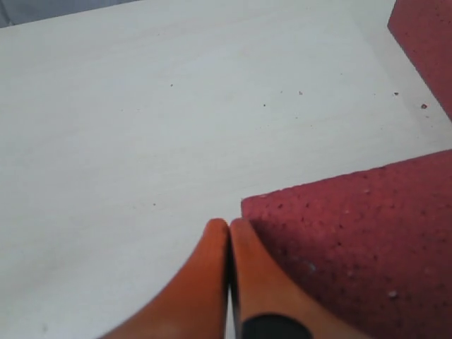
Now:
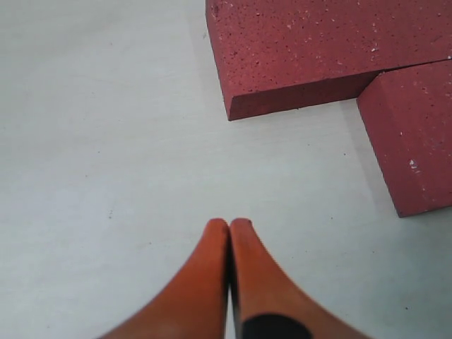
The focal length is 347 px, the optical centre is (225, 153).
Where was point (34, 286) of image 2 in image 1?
out of view
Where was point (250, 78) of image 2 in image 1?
out of view
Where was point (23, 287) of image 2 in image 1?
out of view
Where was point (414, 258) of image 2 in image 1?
out of view
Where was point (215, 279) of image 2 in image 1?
on the gripper
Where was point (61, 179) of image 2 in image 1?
out of view
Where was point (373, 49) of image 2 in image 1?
out of view
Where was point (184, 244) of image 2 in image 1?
out of view
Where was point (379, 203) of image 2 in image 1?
out of view
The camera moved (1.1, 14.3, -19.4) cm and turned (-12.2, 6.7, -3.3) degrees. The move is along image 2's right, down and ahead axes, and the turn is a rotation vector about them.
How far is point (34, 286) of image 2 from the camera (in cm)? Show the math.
Same point in image 1: out of view, so can't triangulate
Depth ~ 28.0 cm
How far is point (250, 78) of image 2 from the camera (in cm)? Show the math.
Same point in image 1: out of view, so can't triangulate
Depth ~ 29.5 cm
